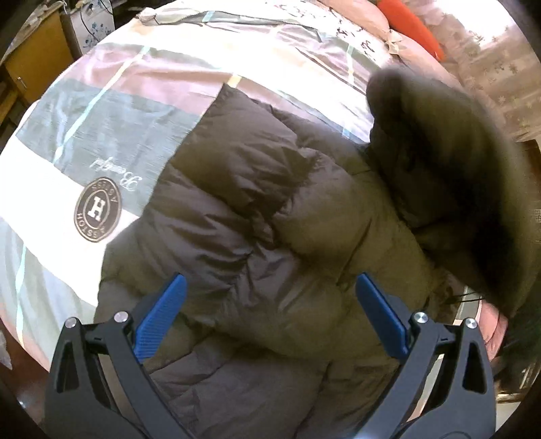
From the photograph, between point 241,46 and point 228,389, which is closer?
point 228,389

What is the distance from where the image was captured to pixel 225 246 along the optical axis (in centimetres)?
17.2

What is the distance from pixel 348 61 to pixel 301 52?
5.82 inches

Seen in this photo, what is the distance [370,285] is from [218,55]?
0.395 m

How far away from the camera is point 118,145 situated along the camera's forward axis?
0.213 m

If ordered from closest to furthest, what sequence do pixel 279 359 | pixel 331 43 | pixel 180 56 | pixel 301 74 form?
pixel 279 359, pixel 180 56, pixel 301 74, pixel 331 43

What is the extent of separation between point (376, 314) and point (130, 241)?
0.195 m

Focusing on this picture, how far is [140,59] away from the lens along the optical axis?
239 mm

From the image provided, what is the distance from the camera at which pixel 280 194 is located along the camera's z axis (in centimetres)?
18.4

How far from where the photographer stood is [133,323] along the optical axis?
0.201 feet

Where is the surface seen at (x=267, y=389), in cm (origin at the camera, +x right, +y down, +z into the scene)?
(-0.3, 20.2, 17.6)

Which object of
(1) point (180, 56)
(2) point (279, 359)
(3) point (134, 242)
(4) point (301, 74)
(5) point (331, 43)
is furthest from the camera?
(5) point (331, 43)

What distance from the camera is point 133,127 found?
222mm

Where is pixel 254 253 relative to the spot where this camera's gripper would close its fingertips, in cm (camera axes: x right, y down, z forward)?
(-1.4, 0.0, 5.0)

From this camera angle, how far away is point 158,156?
0.227m

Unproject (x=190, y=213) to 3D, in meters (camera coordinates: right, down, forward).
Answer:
(-0.069, -0.001, 0.171)

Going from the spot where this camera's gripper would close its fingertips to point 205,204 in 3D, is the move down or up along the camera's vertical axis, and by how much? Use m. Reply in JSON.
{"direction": "up", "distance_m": 0.044}

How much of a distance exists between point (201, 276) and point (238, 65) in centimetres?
33.1

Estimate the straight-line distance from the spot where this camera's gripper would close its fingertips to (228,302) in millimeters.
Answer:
71

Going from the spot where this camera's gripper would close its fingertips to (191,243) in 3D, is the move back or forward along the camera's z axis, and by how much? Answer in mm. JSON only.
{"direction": "forward", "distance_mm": 33}

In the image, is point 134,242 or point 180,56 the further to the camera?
point 180,56

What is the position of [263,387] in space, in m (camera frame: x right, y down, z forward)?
(-0.008, 0.198, 0.176)

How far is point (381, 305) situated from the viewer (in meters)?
0.081

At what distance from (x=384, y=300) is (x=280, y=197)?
0.411 ft

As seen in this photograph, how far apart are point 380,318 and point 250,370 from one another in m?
0.177

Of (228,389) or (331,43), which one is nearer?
(228,389)

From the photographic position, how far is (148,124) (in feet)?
0.751
